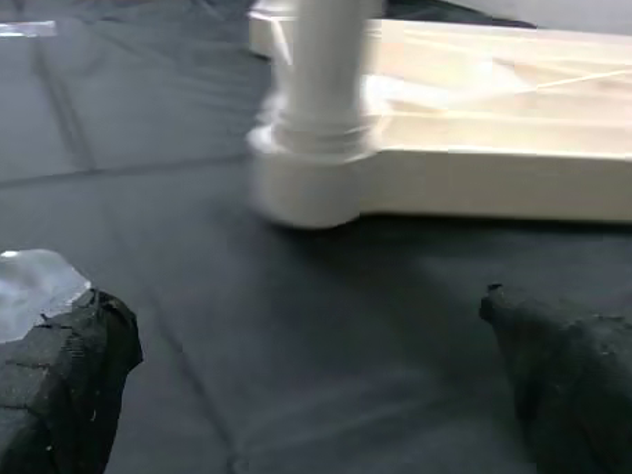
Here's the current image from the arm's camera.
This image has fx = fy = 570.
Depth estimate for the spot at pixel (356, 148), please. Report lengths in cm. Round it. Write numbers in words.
twenty-three centimetres

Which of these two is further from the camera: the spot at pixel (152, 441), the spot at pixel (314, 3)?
the spot at pixel (314, 3)

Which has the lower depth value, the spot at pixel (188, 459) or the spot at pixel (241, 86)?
the spot at pixel (188, 459)

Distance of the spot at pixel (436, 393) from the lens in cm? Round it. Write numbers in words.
seventeen centimetres

